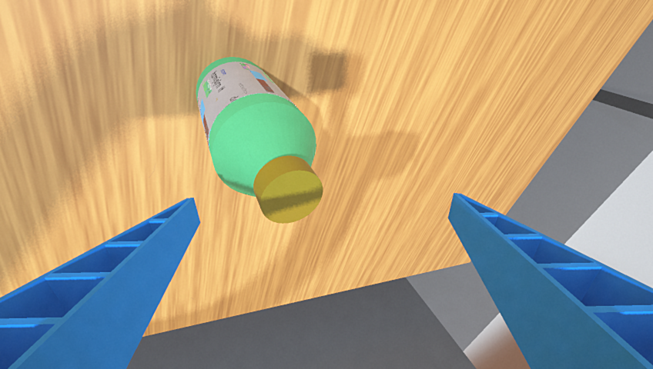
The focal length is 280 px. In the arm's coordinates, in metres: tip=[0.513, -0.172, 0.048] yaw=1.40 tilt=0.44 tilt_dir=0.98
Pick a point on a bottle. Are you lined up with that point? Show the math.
Bottle: at (259, 139)
Going straight down, the gripper lands at: (311, 188)
Offset right in the image ≈ -0.016 m
Offset up in the image ≈ 0.017 m
Image right, in the arm's axes = (cos(yaw), sin(yaw)) = (cos(1.40), sin(1.40)) = (0.170, 0.985)
Image up, in the arm's axes = (-sin(yaw), cos(yaw)) = (-0.985, 0.170)
Move = offset right · image right + offset up · image up = -0.016 · (0.170, 0.985) + 0.017 · (-0.985, 0.170) = (-0.019, -0.013) m
Goal = tip + move = (0.513, -0.172) + (-0.019, -0.013) = (0.494, -0.185) m
Distance to move = √((-0.019)² + (-0.013)²) = 0.023 m
Lined up (within 0.02 m)? 0.023 ≥ 0.02, so no
